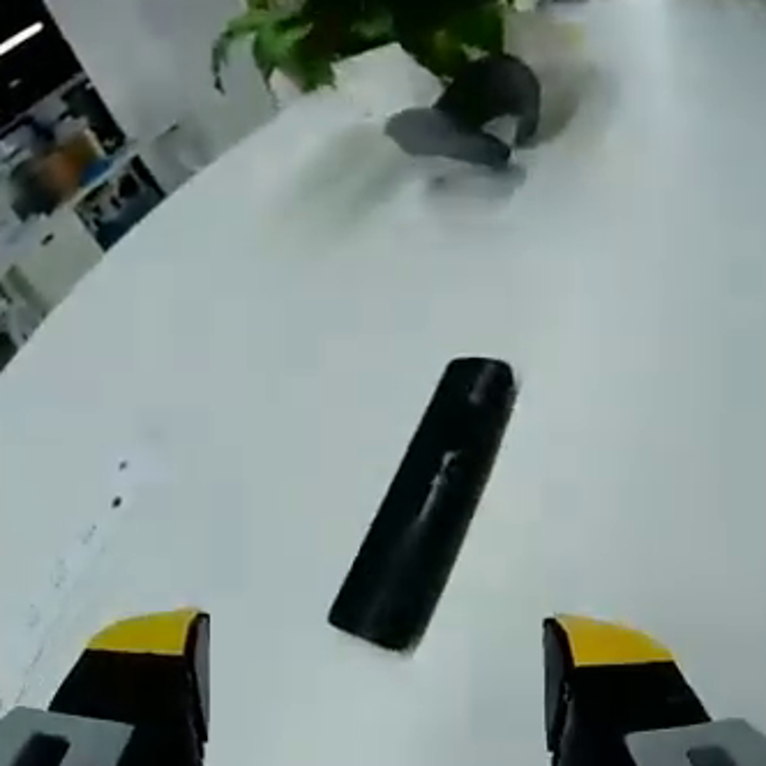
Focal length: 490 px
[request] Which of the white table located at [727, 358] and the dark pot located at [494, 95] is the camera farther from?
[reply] the dark pot
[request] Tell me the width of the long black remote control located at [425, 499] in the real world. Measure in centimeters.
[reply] 4.1 centimeters
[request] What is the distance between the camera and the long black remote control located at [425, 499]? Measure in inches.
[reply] 8.4 inches
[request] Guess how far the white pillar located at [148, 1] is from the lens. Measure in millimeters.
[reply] 1836 millimeters
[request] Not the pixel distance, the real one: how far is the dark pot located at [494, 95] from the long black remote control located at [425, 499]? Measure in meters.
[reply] 0.400 meters
